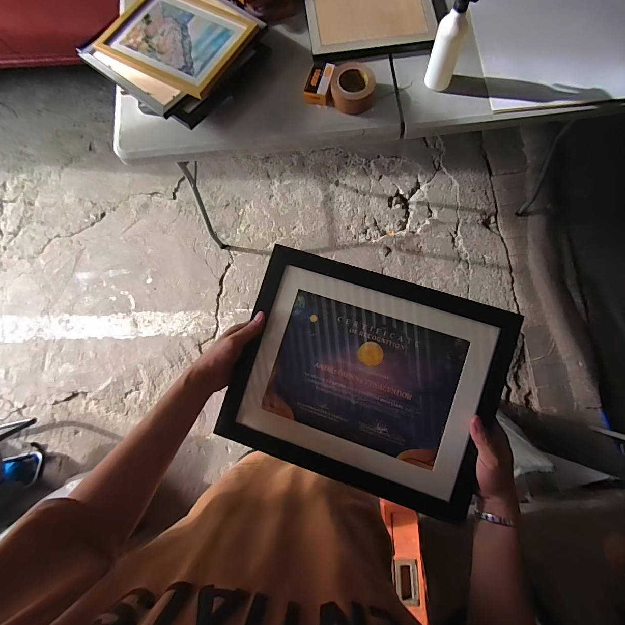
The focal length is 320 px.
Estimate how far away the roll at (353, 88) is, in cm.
84.3
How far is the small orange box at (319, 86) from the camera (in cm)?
85.3
